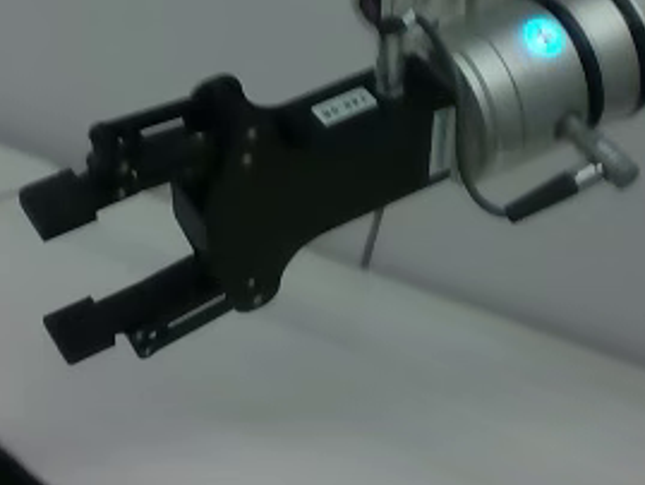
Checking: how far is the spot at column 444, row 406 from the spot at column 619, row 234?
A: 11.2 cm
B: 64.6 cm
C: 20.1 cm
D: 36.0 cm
C: 20.1 cm
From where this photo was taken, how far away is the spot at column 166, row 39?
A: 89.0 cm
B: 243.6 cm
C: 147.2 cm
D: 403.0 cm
A: 89.0 cm
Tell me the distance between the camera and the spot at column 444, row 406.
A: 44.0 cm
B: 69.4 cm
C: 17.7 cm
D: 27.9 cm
B: 69.4 cm
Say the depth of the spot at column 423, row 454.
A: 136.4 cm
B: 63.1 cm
B: 63.1 cm
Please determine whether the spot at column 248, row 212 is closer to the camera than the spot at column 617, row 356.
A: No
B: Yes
B: Yes
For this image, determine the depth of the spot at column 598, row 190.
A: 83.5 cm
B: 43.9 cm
A: 83.5 cm
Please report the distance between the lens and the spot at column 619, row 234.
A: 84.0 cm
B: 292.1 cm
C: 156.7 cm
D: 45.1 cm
A: 84.0 cm
